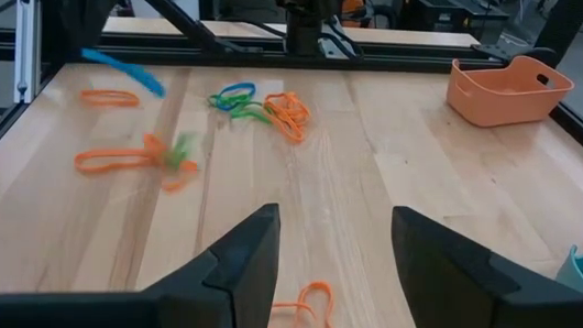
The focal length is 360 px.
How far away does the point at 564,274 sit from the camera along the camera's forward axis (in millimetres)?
260

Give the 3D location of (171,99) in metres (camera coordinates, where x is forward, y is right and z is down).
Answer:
(0.479, -0.160, -0.086)

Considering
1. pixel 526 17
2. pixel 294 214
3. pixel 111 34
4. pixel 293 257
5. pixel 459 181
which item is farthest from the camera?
pixel 526 17

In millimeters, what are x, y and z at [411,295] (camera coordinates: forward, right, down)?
(89, 31, 33)

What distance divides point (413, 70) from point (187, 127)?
0.380 metres

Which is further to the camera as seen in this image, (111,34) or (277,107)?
(111,34)

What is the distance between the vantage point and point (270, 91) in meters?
0.511

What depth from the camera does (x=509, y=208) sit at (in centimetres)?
36.9

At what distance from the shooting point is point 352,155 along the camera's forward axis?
418mm

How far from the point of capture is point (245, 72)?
55.1 cm

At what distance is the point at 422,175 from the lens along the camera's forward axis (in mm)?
399

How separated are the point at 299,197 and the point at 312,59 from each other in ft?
0.929

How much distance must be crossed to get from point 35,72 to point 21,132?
103mm

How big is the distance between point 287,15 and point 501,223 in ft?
1.340

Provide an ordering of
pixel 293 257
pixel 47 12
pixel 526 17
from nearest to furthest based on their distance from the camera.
pixel 293 257
pixel 47 12
pixel 526 17

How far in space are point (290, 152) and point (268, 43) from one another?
0.844ft

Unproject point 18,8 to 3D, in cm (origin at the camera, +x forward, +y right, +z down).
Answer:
(44.9, -34.1, -19.5)

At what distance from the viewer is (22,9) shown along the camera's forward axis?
1.475 feet

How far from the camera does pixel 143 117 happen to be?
445 mm

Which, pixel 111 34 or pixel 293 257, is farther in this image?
pixel 111 34

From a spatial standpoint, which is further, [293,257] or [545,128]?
[545,128]

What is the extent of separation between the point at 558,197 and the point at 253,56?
0.446 meters

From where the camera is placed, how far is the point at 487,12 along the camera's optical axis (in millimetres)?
1839
